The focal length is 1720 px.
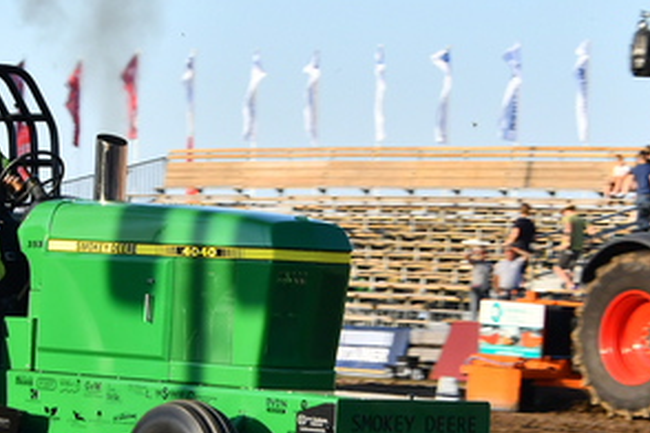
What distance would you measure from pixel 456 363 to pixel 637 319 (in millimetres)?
3565

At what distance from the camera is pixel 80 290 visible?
7.24m

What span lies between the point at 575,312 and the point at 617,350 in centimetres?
75

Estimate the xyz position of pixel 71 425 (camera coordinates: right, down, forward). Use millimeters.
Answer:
(-1057, 873, 7115)

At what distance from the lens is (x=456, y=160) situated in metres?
31.0

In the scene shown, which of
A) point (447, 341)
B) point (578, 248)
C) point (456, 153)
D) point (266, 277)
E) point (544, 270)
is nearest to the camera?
point (266, 277)

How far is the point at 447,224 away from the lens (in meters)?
28.5

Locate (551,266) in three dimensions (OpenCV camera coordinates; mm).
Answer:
(3278, 726, 25157)

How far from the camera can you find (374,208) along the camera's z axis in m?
30.3

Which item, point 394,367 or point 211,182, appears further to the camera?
point 211,182

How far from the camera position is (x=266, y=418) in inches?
258

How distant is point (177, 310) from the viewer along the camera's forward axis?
6994 mm

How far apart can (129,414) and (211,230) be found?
816 millimetres

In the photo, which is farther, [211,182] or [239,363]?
[211,182]

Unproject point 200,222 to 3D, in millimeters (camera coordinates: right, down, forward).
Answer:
(-509, 22, 6999)

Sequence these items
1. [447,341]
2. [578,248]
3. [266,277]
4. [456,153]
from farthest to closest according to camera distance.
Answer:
[456,153], [447,341], [578,248], [266,277]

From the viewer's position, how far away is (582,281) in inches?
640

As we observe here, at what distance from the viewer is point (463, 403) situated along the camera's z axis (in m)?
6.75

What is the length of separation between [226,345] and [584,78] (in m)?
26.8

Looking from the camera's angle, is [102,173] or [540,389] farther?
[540,389]

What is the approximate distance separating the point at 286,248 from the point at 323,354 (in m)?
0.51

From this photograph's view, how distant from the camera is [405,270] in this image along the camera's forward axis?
2722 cm

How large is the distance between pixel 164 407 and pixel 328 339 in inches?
33.1
